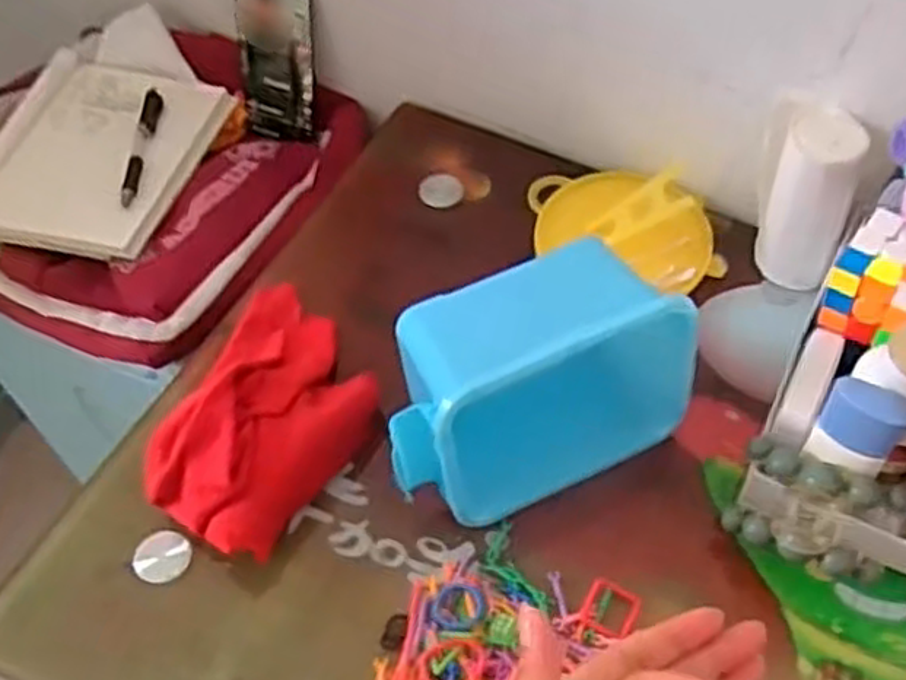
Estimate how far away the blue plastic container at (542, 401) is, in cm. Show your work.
Edge pixels: (389, 438), (697, 319)
Real span ~ 20.6 cm
Span in pixels = sqrt((697 - 389)**2 + (438 - 319)**2) = 330 px
Focal length ~ 950 px
Depth = focal length * real span / span in pixels = 950 * 20.6 / 330 = 59.3 cm
